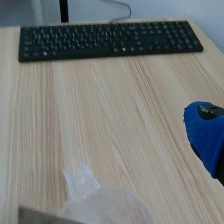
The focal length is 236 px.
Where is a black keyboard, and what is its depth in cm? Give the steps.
Position in the image: (107, 39)
Edge pixels: (19, 44), (195, 34)
Size in pixels = √((195 - 19)² + (44 - 34)²) = 176 px
True size ≈ 41.2 cm
Depth = focal length · true size / size in pixels = 236 · 41.2 / 176 = 55.2 cm
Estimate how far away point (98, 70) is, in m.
0.485
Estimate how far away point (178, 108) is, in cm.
42.9
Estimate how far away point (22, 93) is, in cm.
42.9
